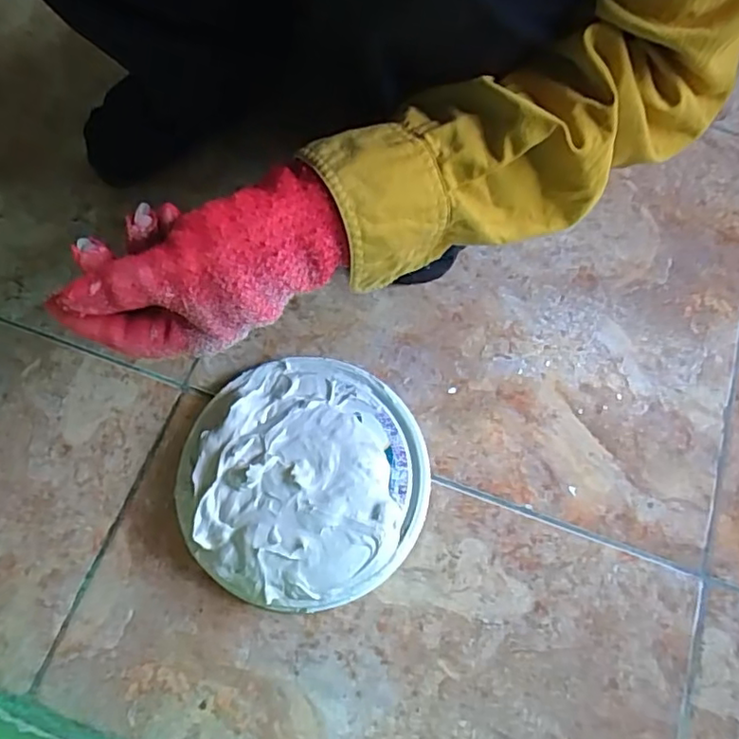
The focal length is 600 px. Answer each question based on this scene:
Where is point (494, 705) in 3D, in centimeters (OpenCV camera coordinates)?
(8.1, 21.9, 39.1)

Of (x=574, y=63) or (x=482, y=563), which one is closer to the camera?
(x=574, y=63)

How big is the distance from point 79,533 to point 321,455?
0.590 ft

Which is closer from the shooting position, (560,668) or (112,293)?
(112,293)

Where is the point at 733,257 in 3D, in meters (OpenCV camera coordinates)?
(0.313, -0.096, 0.514)

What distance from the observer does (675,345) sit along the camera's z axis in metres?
0.482

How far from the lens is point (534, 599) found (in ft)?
1.359

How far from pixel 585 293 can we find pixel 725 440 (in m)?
0.154

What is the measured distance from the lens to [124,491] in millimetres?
433

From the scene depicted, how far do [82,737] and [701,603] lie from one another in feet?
1.371

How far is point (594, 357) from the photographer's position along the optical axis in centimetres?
47.7

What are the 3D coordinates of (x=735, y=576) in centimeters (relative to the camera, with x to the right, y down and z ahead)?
(25.8, 14.6, 42.2)

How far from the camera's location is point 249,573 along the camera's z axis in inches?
15.37

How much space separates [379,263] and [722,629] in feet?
1.137

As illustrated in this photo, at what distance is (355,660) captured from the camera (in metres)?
0.397

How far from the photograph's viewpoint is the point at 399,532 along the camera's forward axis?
0.413 m

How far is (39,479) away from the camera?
0.434 meters

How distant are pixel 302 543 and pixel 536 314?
260mm

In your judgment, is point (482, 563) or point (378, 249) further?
point (482, 563)

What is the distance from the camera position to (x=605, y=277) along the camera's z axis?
503 millimetres

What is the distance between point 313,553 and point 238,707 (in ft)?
0.353
